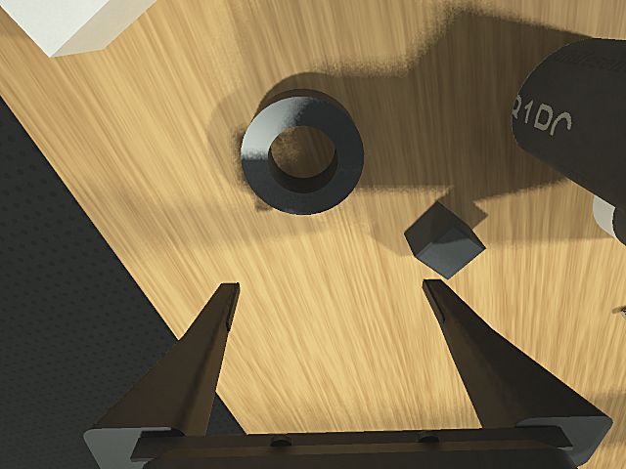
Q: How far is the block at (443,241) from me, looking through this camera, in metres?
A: 0.174 metres
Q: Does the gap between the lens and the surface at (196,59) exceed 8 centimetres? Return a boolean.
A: true
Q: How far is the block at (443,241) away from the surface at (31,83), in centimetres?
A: 20.5 centimetres
